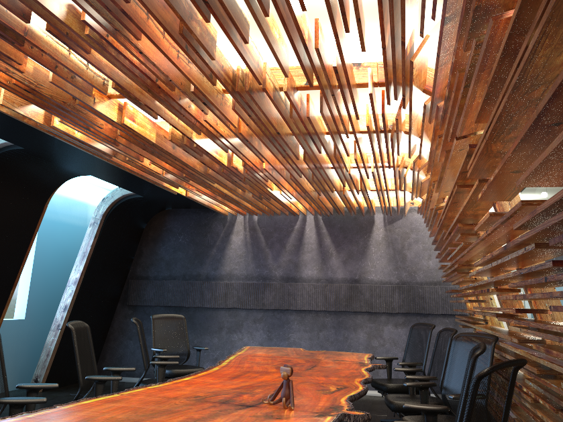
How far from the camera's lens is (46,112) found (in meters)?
5.31

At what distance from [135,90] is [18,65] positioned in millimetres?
854

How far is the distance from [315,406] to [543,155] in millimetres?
2450

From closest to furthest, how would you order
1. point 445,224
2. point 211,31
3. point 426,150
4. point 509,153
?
1. point 509,153
2. point 211,31
3. point 426,150
4. point 445,224

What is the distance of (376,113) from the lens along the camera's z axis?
4999 millimetres

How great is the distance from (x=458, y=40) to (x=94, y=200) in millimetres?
10348

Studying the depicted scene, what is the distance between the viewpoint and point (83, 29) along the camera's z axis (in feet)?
11.2

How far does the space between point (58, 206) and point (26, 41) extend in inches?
298

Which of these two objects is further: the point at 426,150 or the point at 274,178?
the point at 274,178

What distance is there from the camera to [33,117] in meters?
5.13

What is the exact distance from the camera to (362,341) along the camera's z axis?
34.3 ft

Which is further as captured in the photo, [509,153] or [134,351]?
[134,351]

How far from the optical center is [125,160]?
677 centimetres

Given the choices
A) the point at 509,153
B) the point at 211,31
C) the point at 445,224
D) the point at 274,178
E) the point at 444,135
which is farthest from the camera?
the point at 274,178

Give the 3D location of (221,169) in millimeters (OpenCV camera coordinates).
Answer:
(-727, -505, 7188)

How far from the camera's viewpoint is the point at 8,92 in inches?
188

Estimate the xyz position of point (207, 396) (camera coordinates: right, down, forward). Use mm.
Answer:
(-505, 1232, 4266)

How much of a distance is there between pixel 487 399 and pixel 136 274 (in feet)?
31.3

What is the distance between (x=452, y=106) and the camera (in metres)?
3.65

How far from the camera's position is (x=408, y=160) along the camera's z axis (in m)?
7.40

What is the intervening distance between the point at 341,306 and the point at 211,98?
6.75 metres

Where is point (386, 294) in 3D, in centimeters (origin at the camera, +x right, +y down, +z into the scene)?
(179, 139, 1045)

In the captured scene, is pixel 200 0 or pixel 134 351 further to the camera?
pixel 134 351
